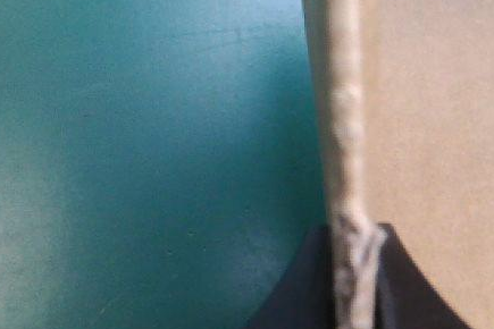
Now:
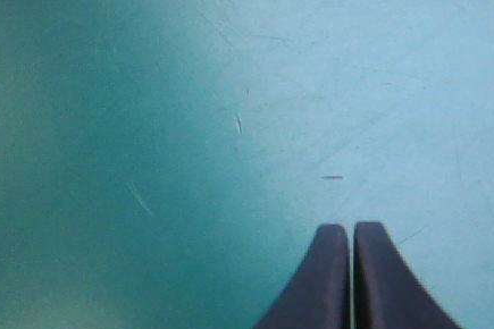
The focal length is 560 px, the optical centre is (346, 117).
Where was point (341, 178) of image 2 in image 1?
out of view
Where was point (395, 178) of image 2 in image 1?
out of view
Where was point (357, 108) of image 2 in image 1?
out of view
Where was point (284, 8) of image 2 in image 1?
out of view
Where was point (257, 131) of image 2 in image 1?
out of view
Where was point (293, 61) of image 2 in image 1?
out of view
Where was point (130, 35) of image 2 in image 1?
out of view
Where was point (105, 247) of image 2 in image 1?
out of view
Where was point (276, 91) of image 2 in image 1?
out of view
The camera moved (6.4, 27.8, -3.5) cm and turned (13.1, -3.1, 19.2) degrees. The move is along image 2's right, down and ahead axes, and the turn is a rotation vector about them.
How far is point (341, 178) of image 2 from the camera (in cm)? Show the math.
Same point in image 1: out of view, so can't triangulate
Depth: about 26.0 cm
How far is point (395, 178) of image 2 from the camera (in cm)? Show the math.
Same point in image 1: out of view, so can't triangulate
Depth: about 26.1 cm
